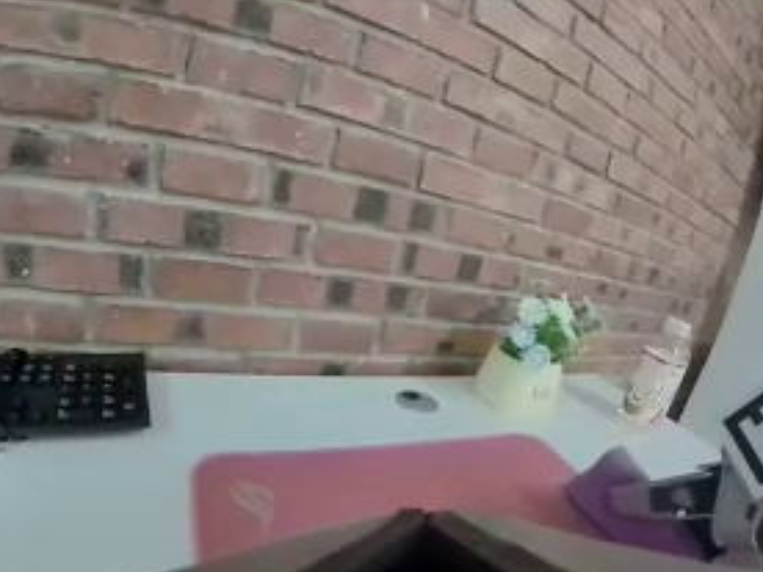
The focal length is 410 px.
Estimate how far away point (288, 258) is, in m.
0.48
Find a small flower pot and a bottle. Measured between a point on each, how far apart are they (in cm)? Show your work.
Small flower pot: pixel (518, 391), depth ≈ 56.1 cm
Bottle: pixel (659, 371), depth ≈ 58.8 cm
Gap across the image ≈ 23.3 cm
Depth gap = 58.8 - 56.1 = 2.7 cm
Straight-line distance = √(gap across the image² + depth gap²) = √(23.3² + 2.7²) = 23.5 cm
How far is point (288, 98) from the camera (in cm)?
41.5
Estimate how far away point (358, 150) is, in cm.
47.5
